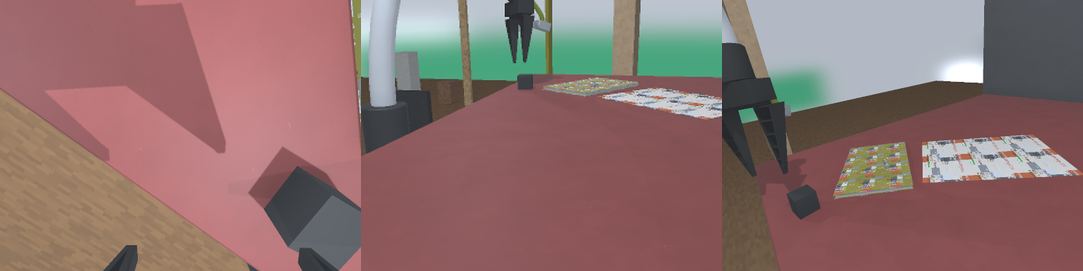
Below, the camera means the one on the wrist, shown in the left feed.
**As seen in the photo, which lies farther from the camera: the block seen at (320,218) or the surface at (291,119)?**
surface at (291,119)

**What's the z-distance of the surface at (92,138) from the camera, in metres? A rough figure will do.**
0.15

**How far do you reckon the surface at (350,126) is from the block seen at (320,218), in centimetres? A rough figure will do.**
6

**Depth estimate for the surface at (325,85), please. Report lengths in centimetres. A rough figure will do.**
15

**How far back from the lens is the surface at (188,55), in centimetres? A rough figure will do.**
14

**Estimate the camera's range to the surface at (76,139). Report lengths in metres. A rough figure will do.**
0.15

